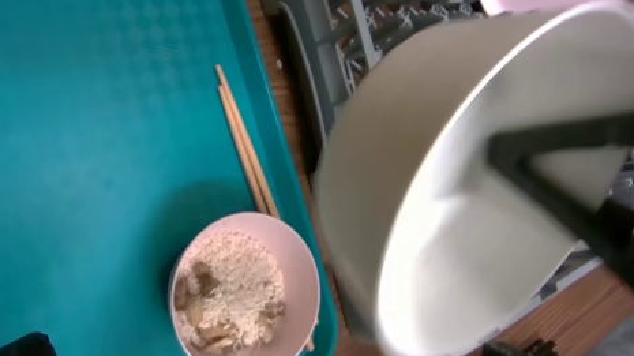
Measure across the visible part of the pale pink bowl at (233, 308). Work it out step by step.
Real span ≈ 11.8 cm
Edges: (188, 354), (302, 240)
Apparent span = √((302 − 188)² + (354 − 240)²) = 161 px
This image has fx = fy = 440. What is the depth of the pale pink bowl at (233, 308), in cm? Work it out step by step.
Depth = focal length × real span / apparent span = 440 × 11.8 / 161 = 32.2 cm
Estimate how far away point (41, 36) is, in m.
0.312
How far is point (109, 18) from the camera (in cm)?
33.6
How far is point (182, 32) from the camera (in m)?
0.364
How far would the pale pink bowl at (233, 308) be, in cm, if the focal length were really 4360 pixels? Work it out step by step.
Depth = focal length × real span / apparent span = 4360 × 11.8 / 161 = 319.6 cm
